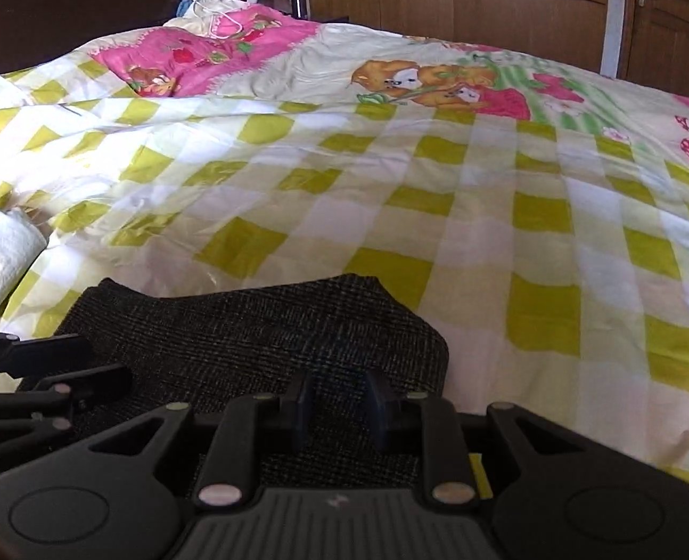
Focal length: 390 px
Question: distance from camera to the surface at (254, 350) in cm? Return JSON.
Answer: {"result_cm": 17.7}

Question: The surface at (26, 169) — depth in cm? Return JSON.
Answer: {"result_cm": 41.3}

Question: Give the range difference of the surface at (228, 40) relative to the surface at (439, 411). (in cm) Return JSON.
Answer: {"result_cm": 80.1}

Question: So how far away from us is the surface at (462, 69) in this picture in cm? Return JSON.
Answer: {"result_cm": 67.4}

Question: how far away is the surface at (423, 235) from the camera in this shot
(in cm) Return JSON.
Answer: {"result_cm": 29.4}

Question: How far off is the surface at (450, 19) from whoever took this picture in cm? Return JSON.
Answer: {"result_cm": 176.7}

